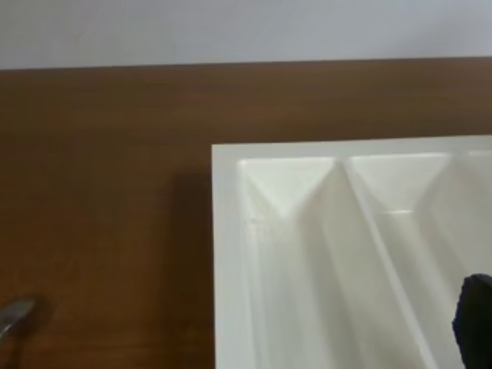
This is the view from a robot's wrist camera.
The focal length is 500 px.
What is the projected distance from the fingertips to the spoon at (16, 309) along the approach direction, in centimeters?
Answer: About 14.7 cm, forward only.
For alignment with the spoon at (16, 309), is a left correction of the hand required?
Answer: Yep
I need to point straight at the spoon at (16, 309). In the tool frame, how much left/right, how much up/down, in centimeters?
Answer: Go 12.4 cm to the left and 15.6 cm down.
